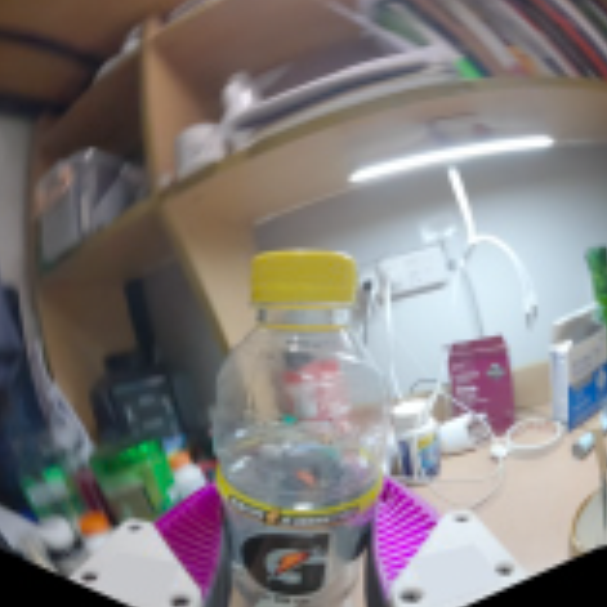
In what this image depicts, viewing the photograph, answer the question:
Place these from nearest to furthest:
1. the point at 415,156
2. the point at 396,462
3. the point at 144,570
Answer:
1. the point at 144,570
2. the point at 415,156
3. the point at 396,462

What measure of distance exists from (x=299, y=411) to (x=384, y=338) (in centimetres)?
62.1

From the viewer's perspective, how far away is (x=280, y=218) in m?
0.76

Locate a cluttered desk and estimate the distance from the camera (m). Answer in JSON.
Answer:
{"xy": [562, 489], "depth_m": 0.251}

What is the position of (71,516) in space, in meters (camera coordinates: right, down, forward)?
(-0.332, 0.290, 0.316)

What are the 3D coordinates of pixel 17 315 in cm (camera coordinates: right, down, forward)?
(-49.6, 0.3, 42.5)

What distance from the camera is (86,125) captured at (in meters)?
0.57

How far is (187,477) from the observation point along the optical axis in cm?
36.9

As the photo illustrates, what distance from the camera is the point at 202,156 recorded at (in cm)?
37.7

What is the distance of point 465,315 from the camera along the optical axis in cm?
64.5

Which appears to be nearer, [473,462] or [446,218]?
[473,462]

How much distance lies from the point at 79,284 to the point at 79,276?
55 mm

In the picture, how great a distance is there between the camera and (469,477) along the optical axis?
0.37m

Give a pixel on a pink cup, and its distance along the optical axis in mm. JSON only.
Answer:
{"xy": [481, 380], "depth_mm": 467}

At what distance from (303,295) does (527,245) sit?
71.3 cm

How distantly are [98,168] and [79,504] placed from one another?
0.54m

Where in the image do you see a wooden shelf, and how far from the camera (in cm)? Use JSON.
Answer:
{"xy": [291, 63], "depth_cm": 63.0}

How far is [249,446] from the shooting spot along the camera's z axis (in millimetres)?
86

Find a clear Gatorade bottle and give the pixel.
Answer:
(295, 450)

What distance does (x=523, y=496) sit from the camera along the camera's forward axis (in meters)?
0.28

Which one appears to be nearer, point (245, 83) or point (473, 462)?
point (473, 462)
